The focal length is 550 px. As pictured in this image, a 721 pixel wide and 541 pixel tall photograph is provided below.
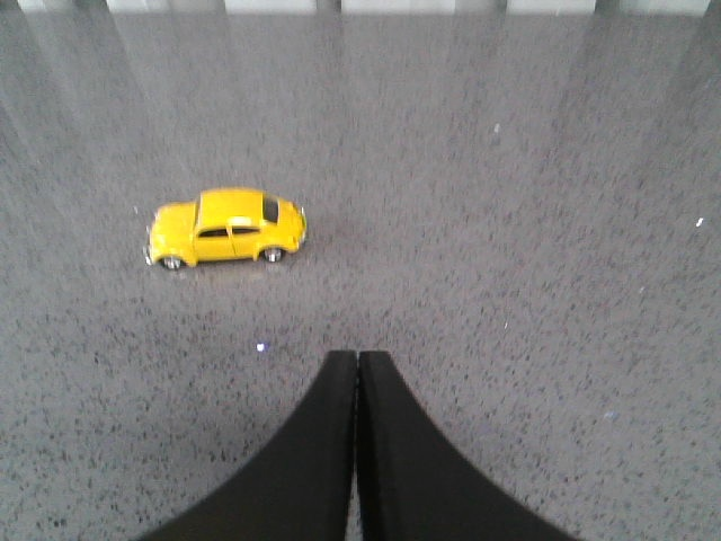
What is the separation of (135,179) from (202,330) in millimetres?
160

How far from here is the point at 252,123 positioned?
48.8 cm

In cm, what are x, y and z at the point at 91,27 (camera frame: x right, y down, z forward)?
(-28.0, -24.3, 59.1)

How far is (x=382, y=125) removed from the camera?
0.48 metres

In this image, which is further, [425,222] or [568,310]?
[425,222]

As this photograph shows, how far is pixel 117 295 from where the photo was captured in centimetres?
37.3

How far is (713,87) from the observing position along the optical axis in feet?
1.68

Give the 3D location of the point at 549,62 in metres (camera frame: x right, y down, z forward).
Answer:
(0.186, -0.189, 0.541)

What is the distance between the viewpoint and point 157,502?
290 millimetres

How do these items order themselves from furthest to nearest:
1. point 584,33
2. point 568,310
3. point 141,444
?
point 584,33 → point 568,310 → point 141,444

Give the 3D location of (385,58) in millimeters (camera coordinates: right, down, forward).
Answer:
(29, -198, 553)

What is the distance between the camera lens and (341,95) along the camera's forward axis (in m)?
0.51

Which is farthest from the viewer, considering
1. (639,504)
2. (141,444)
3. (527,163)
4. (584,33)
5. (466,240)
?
(584,33)

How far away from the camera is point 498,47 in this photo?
559 mm

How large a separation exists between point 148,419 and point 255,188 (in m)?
0.19

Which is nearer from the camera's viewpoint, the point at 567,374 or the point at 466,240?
the point at 567,374

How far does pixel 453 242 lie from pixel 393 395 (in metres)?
0.31

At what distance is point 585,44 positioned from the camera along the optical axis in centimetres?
55.9

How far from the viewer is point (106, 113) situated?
498 millimetres

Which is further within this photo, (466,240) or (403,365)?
(466,240)

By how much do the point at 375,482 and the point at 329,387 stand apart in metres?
0.02

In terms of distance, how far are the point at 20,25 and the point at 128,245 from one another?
0.37 m

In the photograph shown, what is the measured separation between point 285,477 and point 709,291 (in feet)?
1.26
